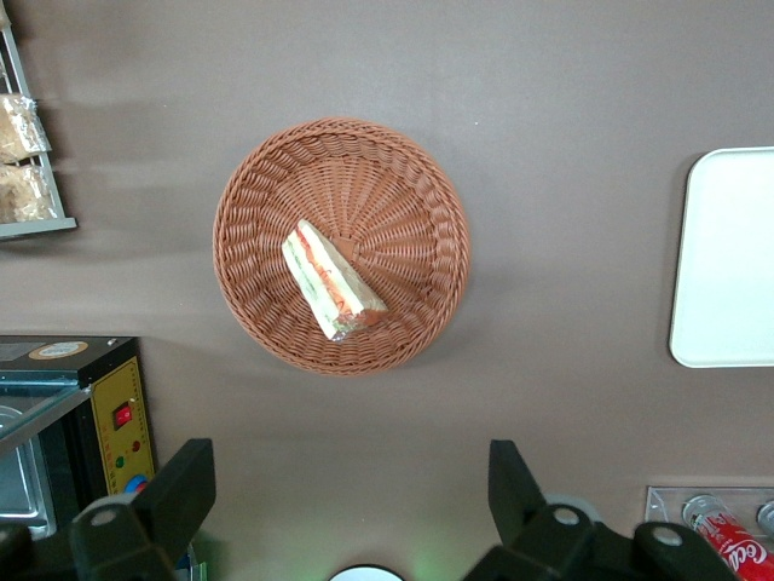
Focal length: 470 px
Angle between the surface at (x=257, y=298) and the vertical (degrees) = 38
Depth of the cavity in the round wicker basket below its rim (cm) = 4.3
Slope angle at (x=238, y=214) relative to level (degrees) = 57
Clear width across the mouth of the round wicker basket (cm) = 27.6
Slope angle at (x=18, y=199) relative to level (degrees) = 14
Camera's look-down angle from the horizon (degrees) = 76
